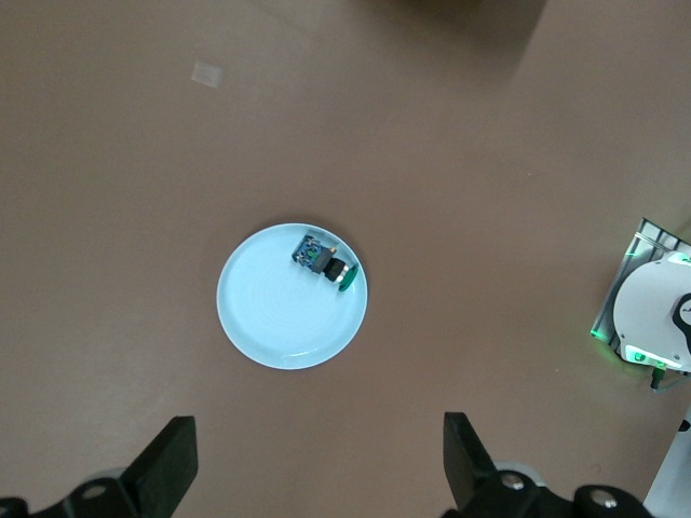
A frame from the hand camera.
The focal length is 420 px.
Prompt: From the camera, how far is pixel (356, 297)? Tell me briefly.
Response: The distance from the camera to pixel (356, 297) is 21.2 inches.

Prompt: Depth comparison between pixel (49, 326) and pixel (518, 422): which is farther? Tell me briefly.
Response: Measured from the camera, the farther of pixel (49, 326) and pixel (518, 422) is pixel (518, 422).

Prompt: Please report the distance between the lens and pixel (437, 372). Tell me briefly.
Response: In camera coordinates, pixel (437, 372) has a depth of 23.3 inches.

